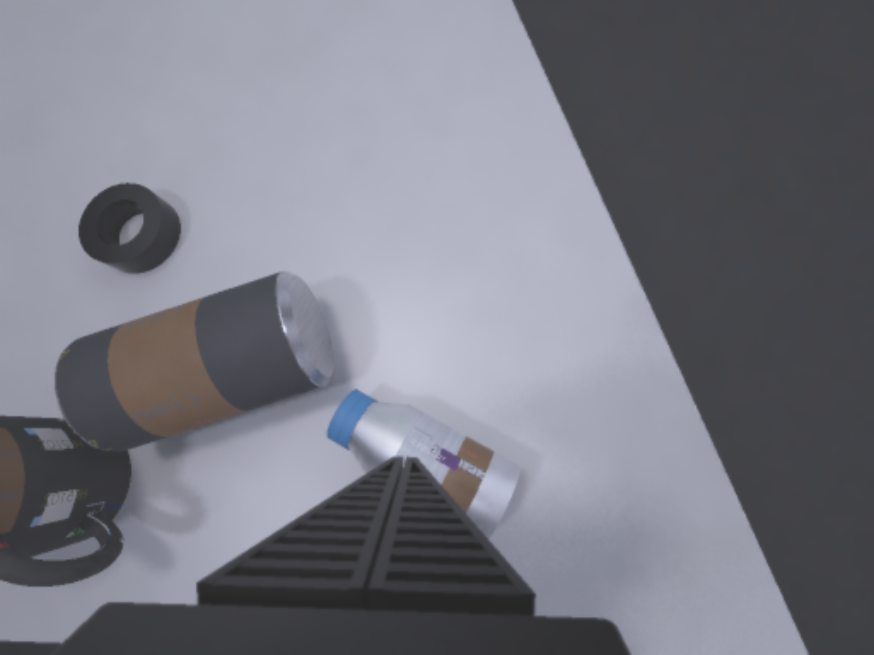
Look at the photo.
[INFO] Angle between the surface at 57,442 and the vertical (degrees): 1
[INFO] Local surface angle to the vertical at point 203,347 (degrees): 83
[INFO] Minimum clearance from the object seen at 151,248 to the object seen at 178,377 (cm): 5.2
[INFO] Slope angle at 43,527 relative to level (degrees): 89
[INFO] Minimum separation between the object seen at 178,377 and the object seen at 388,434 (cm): 1.5
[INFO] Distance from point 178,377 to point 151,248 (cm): 11.7
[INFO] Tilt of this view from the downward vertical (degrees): 14
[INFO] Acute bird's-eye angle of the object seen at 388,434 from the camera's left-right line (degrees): 28
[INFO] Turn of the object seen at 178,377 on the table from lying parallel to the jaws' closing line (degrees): 19
